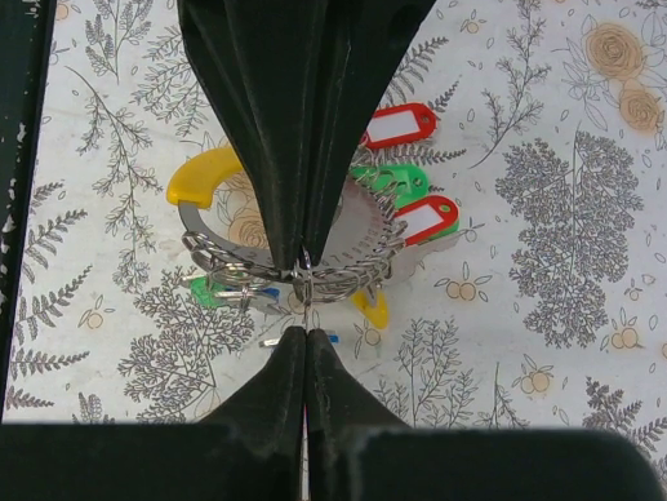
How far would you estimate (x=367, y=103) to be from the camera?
0.124 metres

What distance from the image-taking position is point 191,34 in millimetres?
146

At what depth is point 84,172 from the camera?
25.7cm

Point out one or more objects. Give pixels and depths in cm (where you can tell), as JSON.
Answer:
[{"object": "keyring", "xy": [230, 270]}, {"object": "keys", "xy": [399, 127], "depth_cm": 28.4}]

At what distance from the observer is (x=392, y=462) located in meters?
0.032

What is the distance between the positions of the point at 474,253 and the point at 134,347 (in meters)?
0.184

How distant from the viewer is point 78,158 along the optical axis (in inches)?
10.17

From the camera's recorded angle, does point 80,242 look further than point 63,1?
No

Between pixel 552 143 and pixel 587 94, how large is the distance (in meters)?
0.042

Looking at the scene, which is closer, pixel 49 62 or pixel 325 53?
pixel 325 53

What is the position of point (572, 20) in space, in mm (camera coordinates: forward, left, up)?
(328, -149, 143)

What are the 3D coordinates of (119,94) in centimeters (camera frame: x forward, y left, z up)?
(27.0, 11.5, 8.4)

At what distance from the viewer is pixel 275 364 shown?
109 millimetres

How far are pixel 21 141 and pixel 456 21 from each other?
256mm

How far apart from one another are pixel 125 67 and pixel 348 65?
20.7 cm

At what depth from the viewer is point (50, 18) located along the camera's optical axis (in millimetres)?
276

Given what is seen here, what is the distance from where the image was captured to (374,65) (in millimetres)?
116

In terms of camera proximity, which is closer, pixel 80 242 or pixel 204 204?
pixel 204 204
